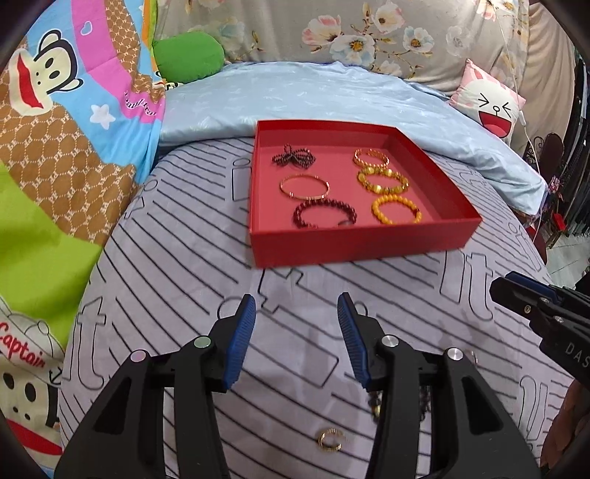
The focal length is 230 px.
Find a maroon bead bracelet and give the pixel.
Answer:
(325, 217)

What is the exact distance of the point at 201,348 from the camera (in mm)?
72

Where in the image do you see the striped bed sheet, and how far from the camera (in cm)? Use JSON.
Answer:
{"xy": [184, 258], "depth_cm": 20.2}

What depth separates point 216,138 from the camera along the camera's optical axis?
35.9 centimetres

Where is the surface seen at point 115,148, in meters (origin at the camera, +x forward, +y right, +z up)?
(0.280, -0.314, 0.159)

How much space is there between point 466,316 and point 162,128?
1.754 feet

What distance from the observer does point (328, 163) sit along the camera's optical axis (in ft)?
1.049

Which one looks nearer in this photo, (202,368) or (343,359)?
(202,368)

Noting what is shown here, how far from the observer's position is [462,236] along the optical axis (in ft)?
0.647

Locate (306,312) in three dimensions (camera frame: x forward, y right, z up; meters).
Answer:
(0.174, 0.009, -0.058)

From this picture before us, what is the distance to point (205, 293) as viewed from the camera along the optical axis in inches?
7.11

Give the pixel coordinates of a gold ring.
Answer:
[329, 440]

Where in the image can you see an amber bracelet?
(383, 181)

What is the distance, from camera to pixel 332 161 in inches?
12.80

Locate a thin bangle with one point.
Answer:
(305, 186)

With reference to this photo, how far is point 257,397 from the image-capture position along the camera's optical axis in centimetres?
13.0

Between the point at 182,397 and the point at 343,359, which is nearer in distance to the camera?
the point at 182,397

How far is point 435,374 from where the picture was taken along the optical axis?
0.197 feet

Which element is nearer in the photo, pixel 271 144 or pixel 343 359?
pixel 343 359

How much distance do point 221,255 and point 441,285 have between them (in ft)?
0.719

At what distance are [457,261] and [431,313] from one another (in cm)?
8.3

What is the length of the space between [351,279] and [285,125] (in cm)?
25.9

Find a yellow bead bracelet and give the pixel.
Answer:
(396, 210)
